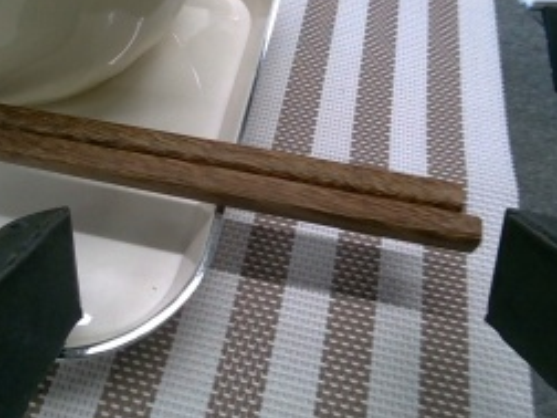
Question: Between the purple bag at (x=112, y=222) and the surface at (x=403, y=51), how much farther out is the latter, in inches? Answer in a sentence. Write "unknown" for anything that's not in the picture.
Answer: unknown

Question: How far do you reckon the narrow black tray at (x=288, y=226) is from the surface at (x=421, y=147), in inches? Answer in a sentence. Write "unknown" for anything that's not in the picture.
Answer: unknown

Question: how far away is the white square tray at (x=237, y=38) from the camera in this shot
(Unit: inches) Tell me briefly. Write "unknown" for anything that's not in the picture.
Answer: Roughly 6.3 inches from the viewpoint.

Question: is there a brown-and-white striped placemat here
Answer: Yes.

